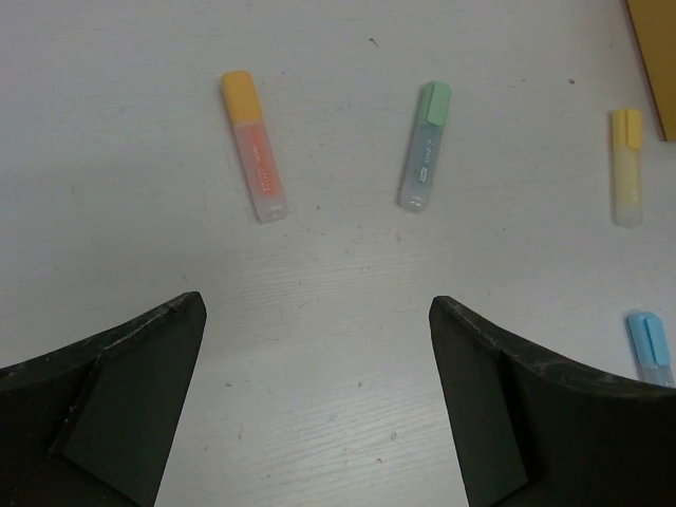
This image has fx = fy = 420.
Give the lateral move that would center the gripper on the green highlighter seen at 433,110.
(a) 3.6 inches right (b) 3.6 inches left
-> (a) 3.6 inches right
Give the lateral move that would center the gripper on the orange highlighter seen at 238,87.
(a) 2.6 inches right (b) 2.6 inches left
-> (b) 2.6 inches left
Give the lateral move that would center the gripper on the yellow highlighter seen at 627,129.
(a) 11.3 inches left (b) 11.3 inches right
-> (b) 11.3 inches right
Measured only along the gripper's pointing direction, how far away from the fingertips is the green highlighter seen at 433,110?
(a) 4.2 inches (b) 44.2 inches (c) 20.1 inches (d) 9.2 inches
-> (d) 9.2 inches
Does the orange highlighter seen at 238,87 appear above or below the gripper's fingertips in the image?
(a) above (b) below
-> (a) above
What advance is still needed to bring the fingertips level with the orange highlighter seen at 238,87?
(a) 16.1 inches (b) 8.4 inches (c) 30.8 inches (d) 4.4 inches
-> (b) 8.4 inches
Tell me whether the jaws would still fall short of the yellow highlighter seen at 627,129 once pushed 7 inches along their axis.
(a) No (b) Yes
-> (b) Yes
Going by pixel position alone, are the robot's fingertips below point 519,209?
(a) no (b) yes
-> (b) yes
